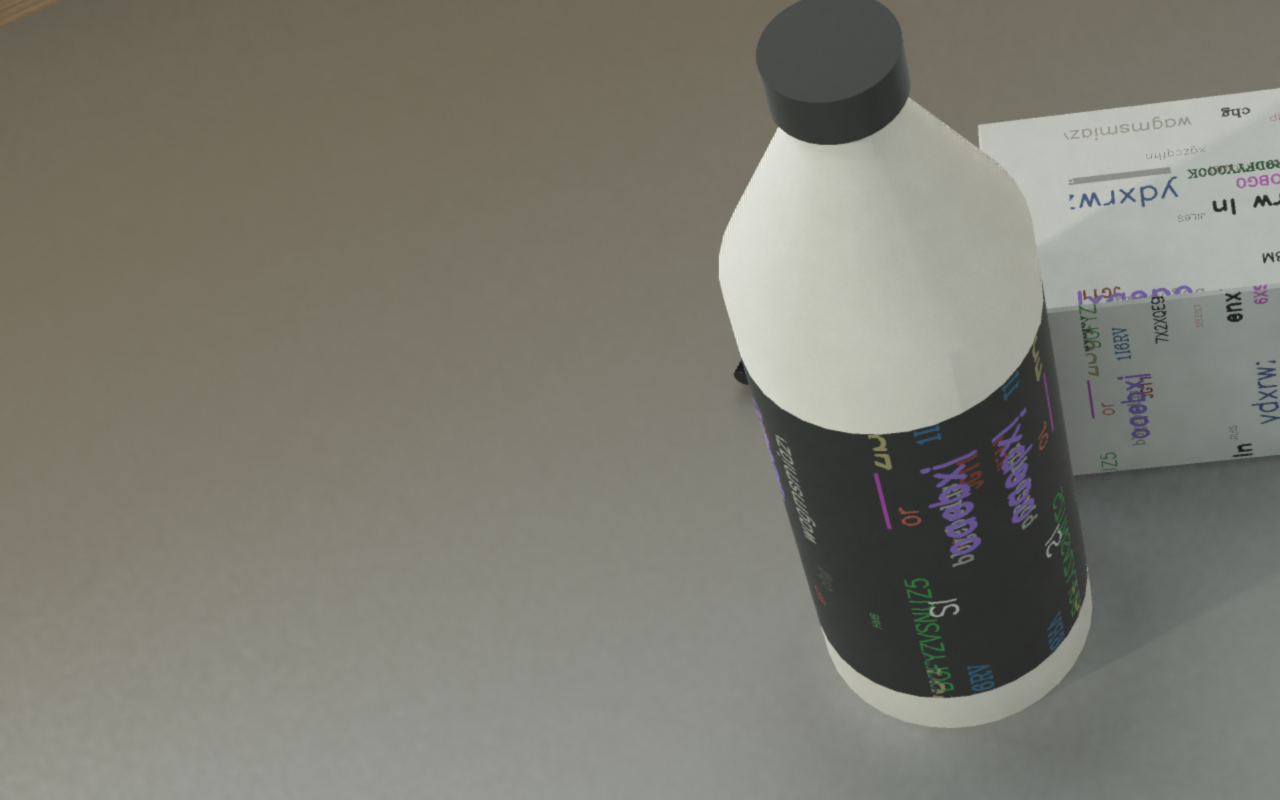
[request] I need the actual distance from the bottle located at [905, 381] to point [751, 421], not the on-screen one. Roughly is fine. Answer in a sentence.
[reply] The vector from the bottle located at [905, 381] to point [751, 421] has a length of 0.19 m.
[request] So how far is point [741, 389] from point [851, 261]? Roughly is fine. Answer in a sentence.
[reply] As the crow flies, point [741, 389] to point [851, 261] is 0.21 m.
[request] What's the depth of the bottle located at [905, 381] in this frame? Roughly is fine. Answer in a sentence.
[reply] The depth of the bottle located at [905, 381] is 0.64 m.
[request] I'd like the distance from the camera to point [851, 261]. Roughly is fine. Answer in a sentence.
[reply] From the look of it, point [851, 261] is 0.62 m from the camera.
[request] How far from the camera would you say point [806, 374] is? Roughly is fine. Answer in a sentence.
[reply] The photo places point [806, 374] at a depth of 0.64 m.
[request] i need the depth for point [741, 389]
Roughly is fine. Answer in a sentence.
[reply] The camera depth at point [741, 389] is 0.83 m.
